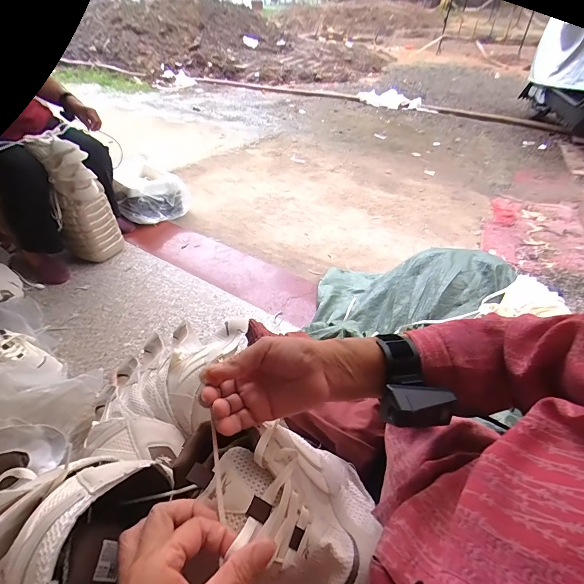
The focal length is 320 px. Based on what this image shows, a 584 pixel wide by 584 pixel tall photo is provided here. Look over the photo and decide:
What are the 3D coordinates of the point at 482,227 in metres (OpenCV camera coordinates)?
(1.101, -0.372, 1.868)

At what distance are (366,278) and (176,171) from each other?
1510mm

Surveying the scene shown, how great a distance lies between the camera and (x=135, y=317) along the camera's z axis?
3.601 ft

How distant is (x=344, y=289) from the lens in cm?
119.0

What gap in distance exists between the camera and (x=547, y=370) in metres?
0.28

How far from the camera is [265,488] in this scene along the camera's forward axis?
0.29 metres

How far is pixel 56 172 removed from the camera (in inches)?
42.07

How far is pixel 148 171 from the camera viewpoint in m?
1.70

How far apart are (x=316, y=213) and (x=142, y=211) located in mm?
879

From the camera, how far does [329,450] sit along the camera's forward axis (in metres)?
0.39

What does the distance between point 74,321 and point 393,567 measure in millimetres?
1170

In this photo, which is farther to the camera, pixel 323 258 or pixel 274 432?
pixel 323 258

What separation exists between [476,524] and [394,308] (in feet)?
2.46

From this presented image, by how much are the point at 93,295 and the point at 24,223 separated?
36.8 centimetres

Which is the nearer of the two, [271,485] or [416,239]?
[271,485]

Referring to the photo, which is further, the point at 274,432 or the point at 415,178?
the point at 415,178

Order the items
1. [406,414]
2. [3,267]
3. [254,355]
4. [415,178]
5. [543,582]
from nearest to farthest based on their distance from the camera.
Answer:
[543,582] < [406,414] < [254,355] < [3,267] < [415,178]

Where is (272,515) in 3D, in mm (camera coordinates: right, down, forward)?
(-16, 189, 272)

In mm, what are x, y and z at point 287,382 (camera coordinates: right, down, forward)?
(-4, 86, 306)

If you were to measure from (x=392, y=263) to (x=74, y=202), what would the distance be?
128.1 centimetres

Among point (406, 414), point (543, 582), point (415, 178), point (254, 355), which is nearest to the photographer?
point (543, 582)

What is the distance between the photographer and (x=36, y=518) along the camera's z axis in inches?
9.19

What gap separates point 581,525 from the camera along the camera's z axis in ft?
0.57
